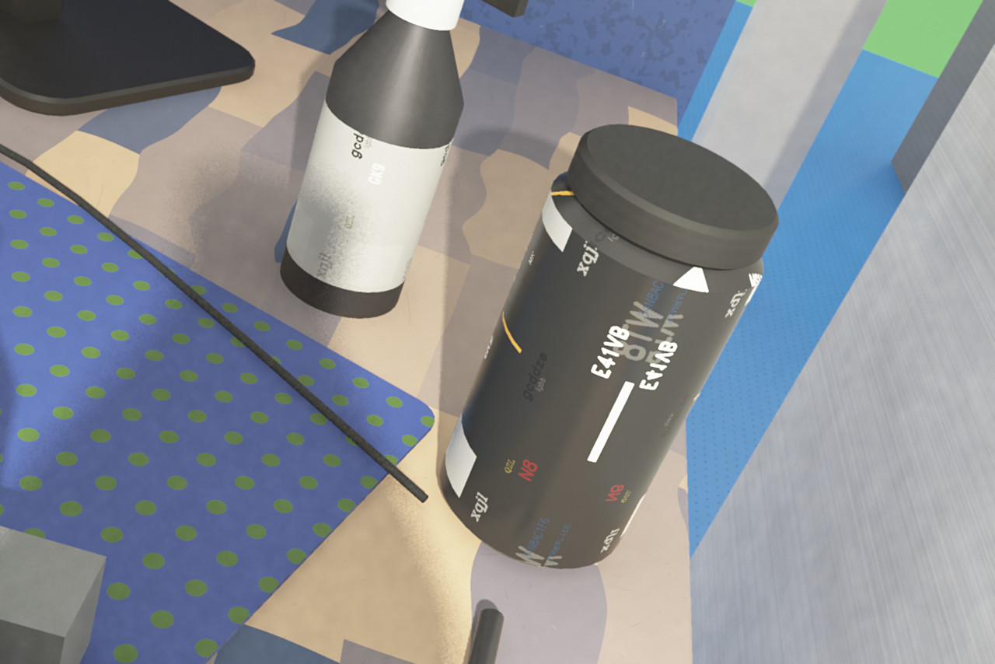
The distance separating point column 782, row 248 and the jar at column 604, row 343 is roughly 239.0 centimetres.
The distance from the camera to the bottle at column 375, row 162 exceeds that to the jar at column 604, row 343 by 10.9 centimetres.
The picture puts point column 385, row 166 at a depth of 47.6 centimetres.
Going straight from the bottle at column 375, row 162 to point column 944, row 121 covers 303.0 centimetres.
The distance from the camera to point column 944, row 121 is 316.7 centimetres.
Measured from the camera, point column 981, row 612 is 63.6 centimetres away.
